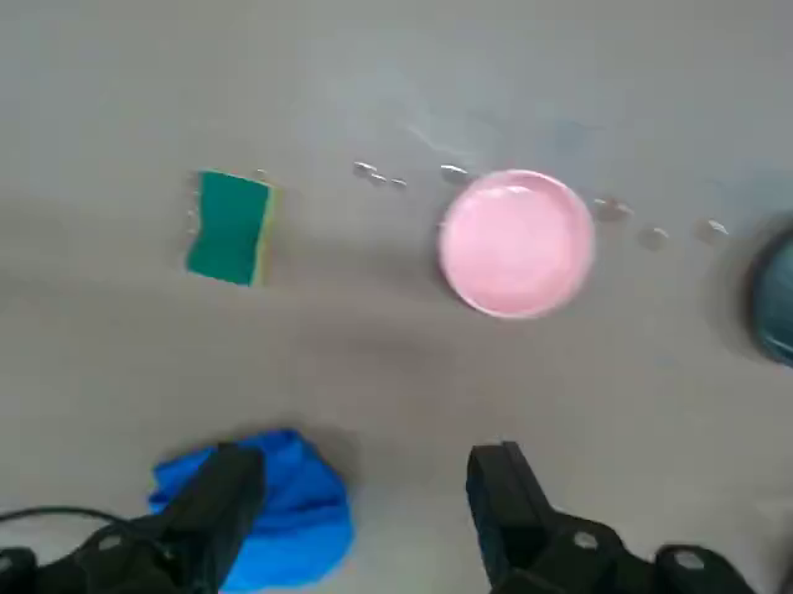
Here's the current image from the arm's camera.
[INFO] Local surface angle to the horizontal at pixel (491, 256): 7°
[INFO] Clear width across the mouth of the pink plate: 5.1 inches
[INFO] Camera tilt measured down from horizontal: 76°
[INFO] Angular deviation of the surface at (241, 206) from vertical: 89°
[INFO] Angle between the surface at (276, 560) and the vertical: 82°
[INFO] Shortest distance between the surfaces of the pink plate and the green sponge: 6.5 inches
